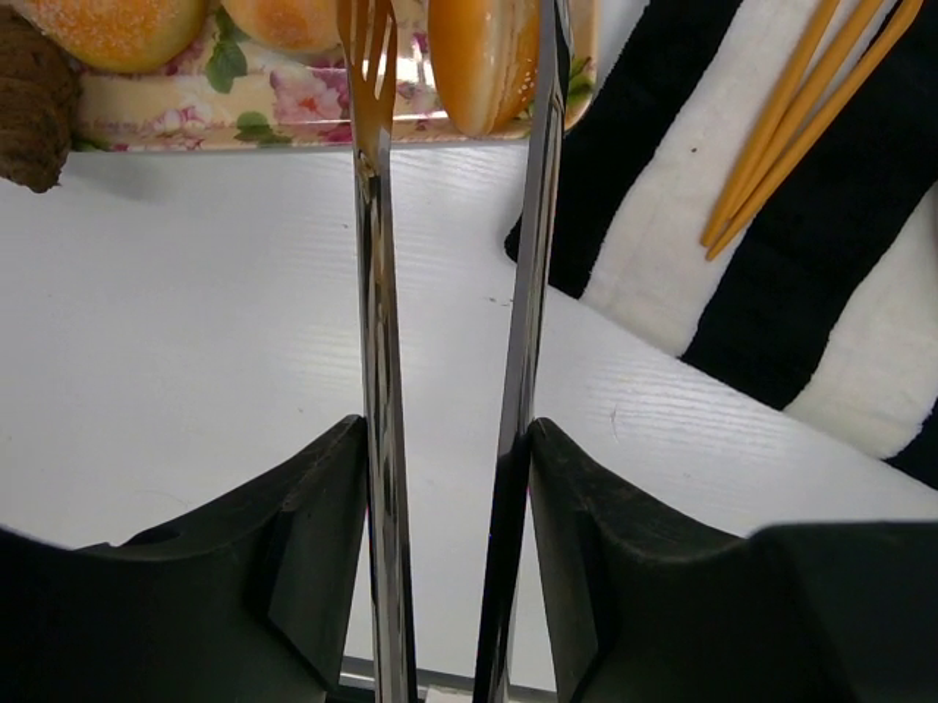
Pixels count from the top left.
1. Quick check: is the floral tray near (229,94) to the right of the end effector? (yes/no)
No.
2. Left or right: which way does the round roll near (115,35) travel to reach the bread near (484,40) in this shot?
Right.
